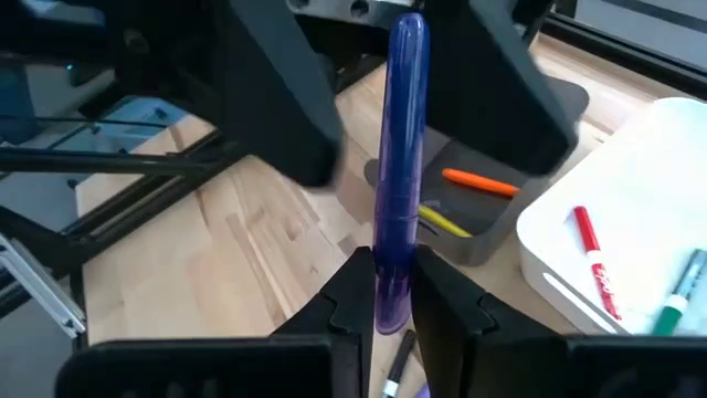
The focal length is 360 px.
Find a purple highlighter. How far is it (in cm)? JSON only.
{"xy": [409, 50], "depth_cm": 8.5}
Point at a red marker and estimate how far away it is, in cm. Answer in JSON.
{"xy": [590, 242], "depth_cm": 32.1}
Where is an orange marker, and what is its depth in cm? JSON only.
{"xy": [467, 178], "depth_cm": 39.2}
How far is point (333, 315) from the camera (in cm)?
6.5
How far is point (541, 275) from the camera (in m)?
0.28
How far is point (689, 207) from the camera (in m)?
0.32
